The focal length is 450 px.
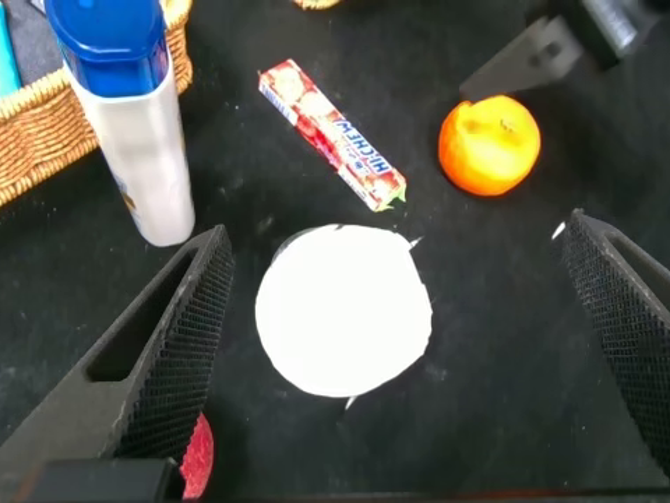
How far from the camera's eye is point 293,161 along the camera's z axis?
322mm

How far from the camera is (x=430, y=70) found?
14.95 inches

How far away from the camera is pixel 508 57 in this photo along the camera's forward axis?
22.8 centimetres

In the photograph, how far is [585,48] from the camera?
208mm

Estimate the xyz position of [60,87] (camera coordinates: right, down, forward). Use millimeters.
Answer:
(-138, -83, 234)

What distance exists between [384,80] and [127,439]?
34.7 cm

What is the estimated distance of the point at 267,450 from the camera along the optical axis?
10.16 inches

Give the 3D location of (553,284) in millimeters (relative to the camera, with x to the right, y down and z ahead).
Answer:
(169, 25, 338)

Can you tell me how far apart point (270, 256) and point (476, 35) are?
28.8 centimetres

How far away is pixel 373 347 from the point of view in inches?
10.30

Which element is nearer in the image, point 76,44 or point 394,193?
point 76,44

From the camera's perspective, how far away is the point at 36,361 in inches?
9.79

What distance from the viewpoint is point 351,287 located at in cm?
26.8

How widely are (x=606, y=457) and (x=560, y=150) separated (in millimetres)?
248

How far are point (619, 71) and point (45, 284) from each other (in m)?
0.524

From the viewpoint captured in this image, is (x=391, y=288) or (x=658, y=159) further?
(x=658, y=159)

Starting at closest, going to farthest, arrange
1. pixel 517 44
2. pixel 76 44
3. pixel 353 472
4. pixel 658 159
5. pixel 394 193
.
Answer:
1. pixel 76 44
2. pixel 517 44
3. pixel 353 472
4. pixel 394 193
5. pixel 658 159

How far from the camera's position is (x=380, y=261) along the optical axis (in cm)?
27.3

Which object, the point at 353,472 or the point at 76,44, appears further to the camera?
the point at 353,472

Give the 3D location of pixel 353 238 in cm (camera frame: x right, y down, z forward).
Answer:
(1.2, -0.8, 27.5)

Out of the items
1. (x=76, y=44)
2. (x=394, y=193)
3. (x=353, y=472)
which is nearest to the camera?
(x=76, y=44)

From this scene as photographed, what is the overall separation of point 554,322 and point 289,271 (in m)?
0.204

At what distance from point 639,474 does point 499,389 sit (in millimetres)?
121
